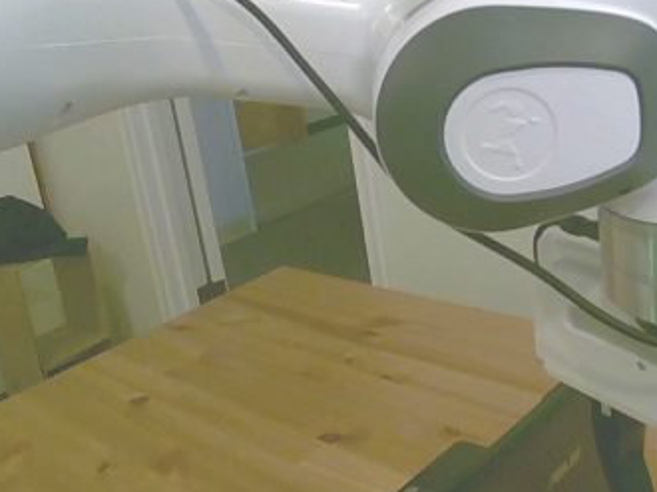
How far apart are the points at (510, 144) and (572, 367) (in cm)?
18.8
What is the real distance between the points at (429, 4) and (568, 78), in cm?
6.7
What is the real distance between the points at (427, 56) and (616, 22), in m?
0.07
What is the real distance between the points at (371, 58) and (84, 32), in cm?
13.1
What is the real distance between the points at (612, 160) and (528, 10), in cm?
6.1
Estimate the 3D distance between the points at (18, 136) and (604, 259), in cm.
25.1
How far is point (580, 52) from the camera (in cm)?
26.6
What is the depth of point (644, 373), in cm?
37.5
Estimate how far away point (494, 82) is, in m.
0.27
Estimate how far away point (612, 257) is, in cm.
33.7
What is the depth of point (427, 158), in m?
0.28
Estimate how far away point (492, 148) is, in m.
0.28
